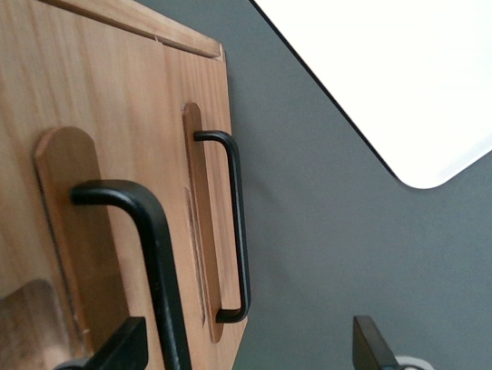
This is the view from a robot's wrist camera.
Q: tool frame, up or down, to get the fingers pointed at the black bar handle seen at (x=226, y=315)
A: For pointing at the black bar handle seen at (x=226, y=315), the required vertical shift in the gripper's own frame is down.
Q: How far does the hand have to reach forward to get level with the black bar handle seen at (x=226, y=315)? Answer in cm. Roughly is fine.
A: Along the tool axis, the black bar handle seen at (x=226, y=315) sits beyond the tool tip by 15 centimeters.
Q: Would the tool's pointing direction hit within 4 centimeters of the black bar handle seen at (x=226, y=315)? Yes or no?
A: No
